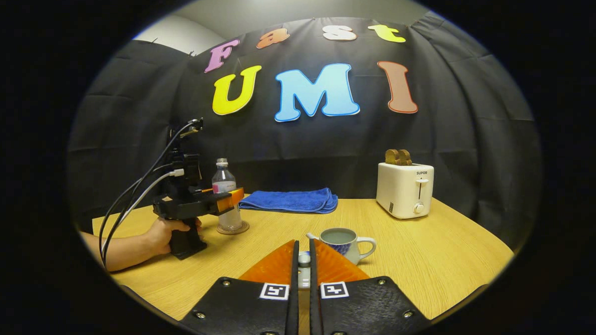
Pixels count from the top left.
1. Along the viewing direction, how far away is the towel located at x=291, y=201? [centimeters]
55.0 centimeters
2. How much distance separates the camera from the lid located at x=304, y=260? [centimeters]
10.1 centimeters
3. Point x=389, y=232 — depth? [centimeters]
30.5 centimeters
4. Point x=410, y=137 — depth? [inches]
20.7 inches
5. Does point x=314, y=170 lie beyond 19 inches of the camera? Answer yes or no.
yes
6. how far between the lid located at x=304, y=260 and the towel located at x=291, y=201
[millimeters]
453 millimeters
